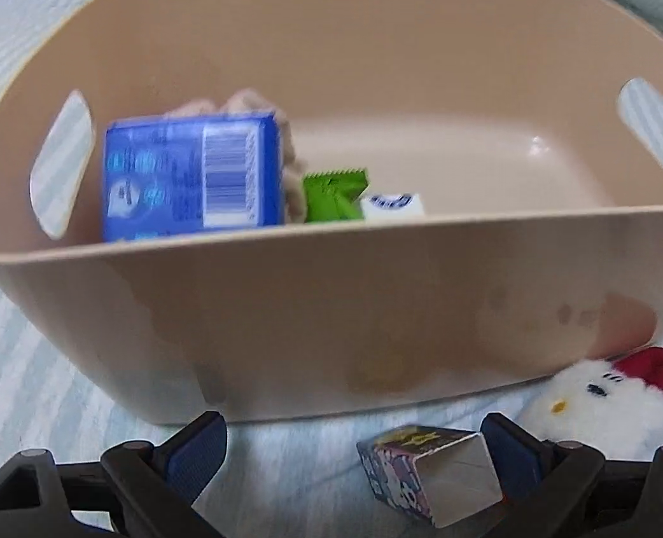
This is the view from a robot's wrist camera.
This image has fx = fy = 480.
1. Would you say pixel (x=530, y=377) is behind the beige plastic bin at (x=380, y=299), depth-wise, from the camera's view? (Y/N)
Y.
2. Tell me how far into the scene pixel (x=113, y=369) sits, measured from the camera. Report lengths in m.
Around 0.120 m.
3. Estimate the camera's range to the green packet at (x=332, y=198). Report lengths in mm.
Around 222 mm.
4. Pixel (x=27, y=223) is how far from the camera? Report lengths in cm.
Around 13.0 cm.
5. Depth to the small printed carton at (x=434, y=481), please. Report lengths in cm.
Around 11.1 cm.
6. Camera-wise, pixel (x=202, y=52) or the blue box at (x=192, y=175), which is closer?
The blue box at (x=192, y=175).
